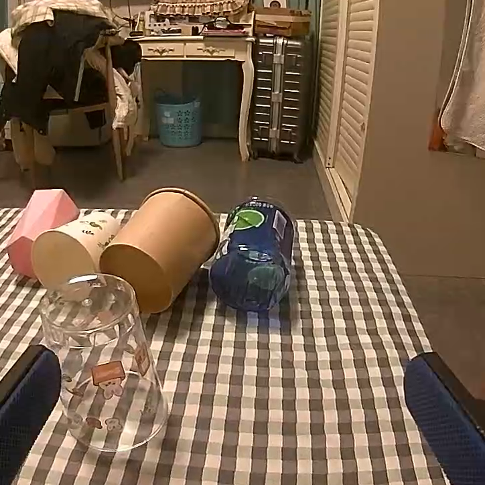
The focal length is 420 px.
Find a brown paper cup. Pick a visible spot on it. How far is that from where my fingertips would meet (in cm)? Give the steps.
Where the fingertips would meet: pixel (237, 346), depth: about 12.9 cm
Brown paper cup: pixel (173, 234), depth: about 34.4 cm
Forward = object depth - fingertip depth = 34.4 - 12.9 = 21.5 cm
Right of the fingertips: about -5.2 cm
Down from the fingertips: about -3.5 cm
Distance = sqrt(forward^2 + right^2 + down^2) = sqrt(21.5^2 + (-5.2)^2 + (-3.5)^2) = 22.4 cm
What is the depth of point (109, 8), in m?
2.36
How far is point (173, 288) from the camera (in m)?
0.33
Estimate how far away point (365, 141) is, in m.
1.13
